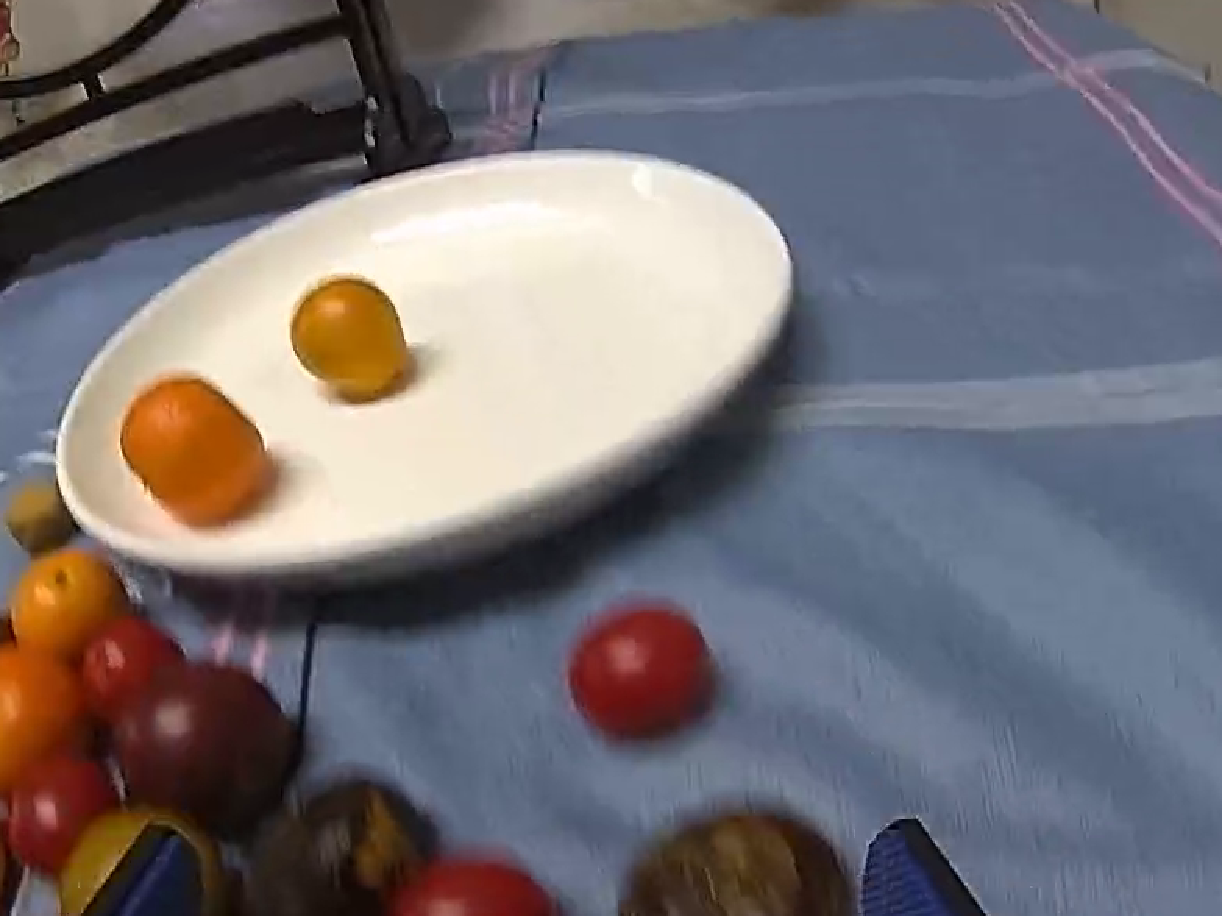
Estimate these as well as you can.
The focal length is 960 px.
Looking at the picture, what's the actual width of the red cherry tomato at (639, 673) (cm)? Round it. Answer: 3
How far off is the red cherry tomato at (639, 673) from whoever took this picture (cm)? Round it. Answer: 20
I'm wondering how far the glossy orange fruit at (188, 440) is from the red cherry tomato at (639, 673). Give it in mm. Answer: 157
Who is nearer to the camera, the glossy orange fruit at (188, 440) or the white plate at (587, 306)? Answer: glossy orange fruit
